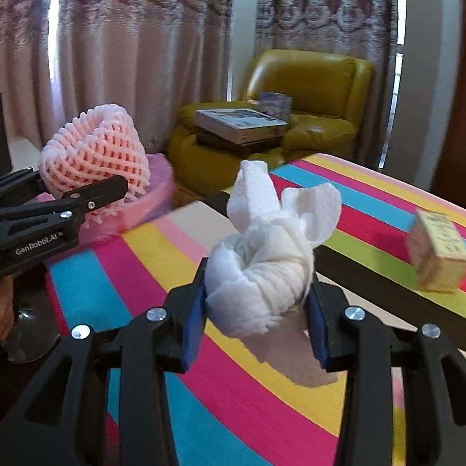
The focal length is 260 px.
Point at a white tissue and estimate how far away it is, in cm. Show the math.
Position in the image: (260, 270)
Opposite edges: (205, 271), (313, 274)
Size in pixels = √((313 - 205)² + (274 - 271)²) = 108 px
True size ≈ 4.3 cm
Distance = focal length × true size / size in pixels = 260 × 4.3 / 108 = 10.4 cm
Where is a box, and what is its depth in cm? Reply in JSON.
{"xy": [439, 254], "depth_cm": 21.2}
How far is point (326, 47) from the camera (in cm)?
158.6
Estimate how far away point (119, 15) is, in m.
0.870
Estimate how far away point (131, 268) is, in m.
0.255
